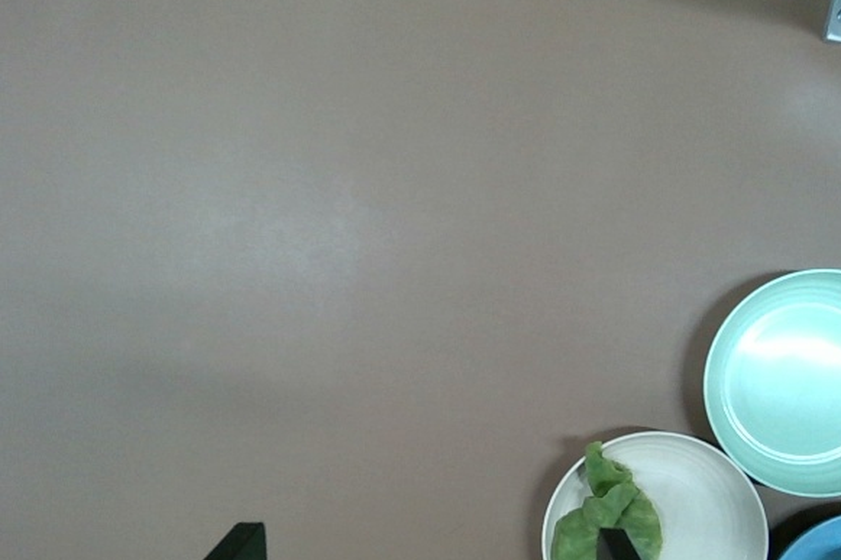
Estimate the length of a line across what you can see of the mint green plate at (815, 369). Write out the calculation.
Real size ≈ 19.5 cm
Opposite edges: (814, 271), (814, 495)
Apparent size = 495 - 271 = 224 px
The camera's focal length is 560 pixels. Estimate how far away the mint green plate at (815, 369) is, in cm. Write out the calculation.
Depth = focal length * real size / apparent size = 560 * 19.5 / 224 = 48.8 cm
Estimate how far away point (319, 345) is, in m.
0.526
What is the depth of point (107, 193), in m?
0.529
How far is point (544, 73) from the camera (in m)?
0.501
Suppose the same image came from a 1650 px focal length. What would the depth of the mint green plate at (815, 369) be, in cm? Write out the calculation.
Depth = focal length * real size / apparent size = 1650 * 19.5 / 224 = 143.6 cm
